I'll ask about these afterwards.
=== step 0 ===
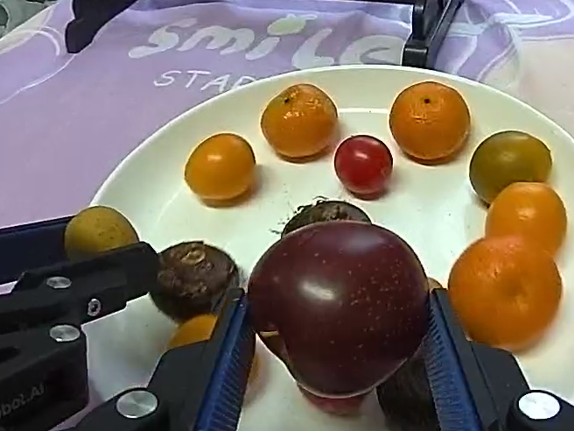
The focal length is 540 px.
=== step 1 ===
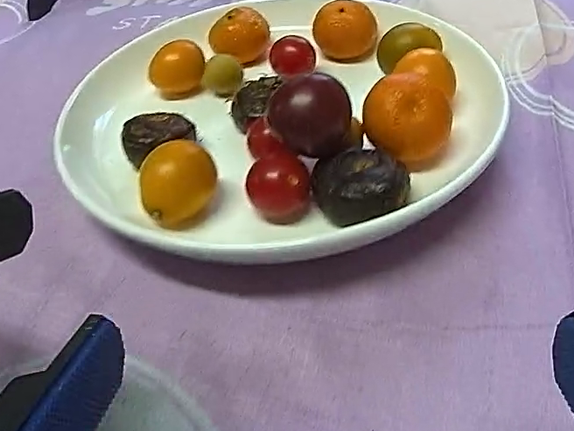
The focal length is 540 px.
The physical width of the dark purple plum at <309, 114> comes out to 4 cm.
